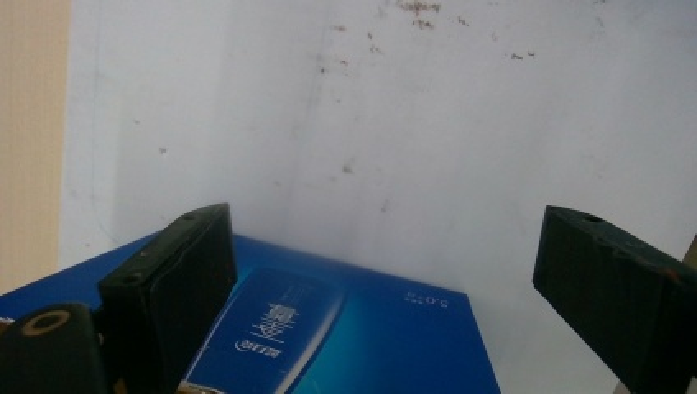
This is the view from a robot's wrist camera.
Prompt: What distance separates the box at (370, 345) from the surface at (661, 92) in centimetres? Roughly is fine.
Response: 26

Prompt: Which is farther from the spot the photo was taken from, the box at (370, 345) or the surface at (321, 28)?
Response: surface at (321, 28)

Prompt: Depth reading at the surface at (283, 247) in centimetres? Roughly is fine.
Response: 30

